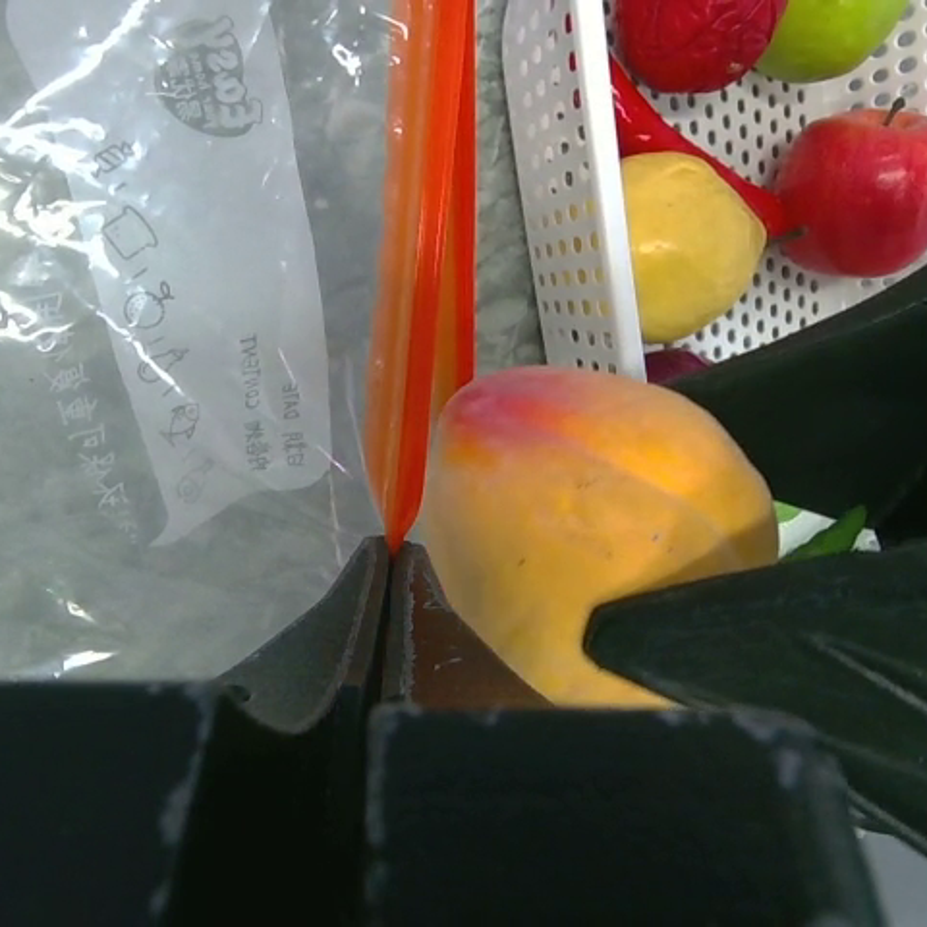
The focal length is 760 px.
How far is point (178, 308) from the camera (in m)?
0.270
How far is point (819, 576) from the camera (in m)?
0.121
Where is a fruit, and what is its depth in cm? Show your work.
Position in the image: (870, 182)
Edges: (863, 110), (884, 274)
Size in pixels = √((884 - 863)² + (274 - 110)²) = 165 px
True size ≈ 7.3 cm
Depth = focal length · true size / size in pixels = 760 · 7.3 / 165 = 33.6 cm
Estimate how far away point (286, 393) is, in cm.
29.3
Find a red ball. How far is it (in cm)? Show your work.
Position in the image: (686, 47)
Edges: (618, 46), (765, 46)
Size in pixels = 765 - 618 = 147 px
True size ≈ 5.5 cm
Depth = focal length · true size / size in pixels = 760 · 5.5 / 147 = 28.4 cm
